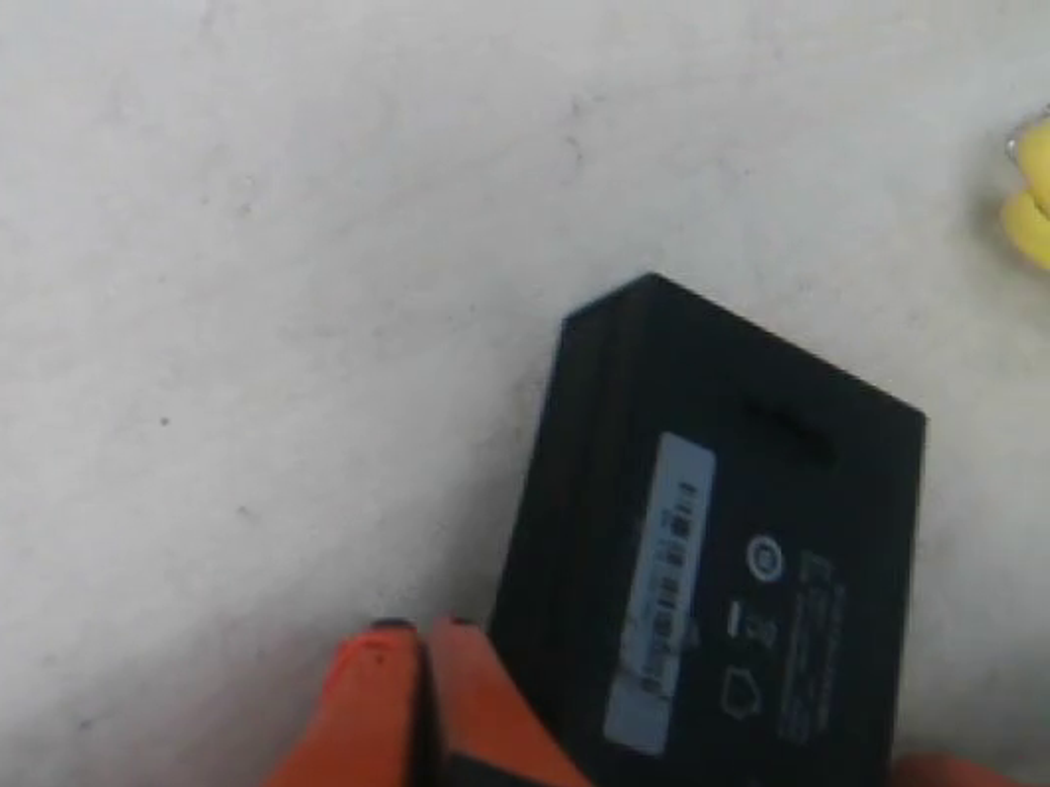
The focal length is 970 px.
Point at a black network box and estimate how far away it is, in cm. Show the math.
Position in the image: (704, 594)
Endpoints: (503, 581), (903, 633)
Size in pixels = √((903 - 503)² + (633 - 581)²) = 403 px
Real size ≈ 5.5 cm
Depth = focal length × real size / size in pixels = 970 × 5.5 / 403 = 13.2 cm
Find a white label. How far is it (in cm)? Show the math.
Position in the image: (643, 691)
Endpoints: (632, 749), (689, 441)
Size in pixels = √((689 - 632)² + (749 - 441)²) = 313 px
Real size ≈ 3.8 cm
Depth = focal length × real size / size in pixels = 970 × 3.8 / 313 = 11.8 cm
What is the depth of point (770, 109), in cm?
18.1
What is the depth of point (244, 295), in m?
0.133
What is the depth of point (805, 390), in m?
0.135
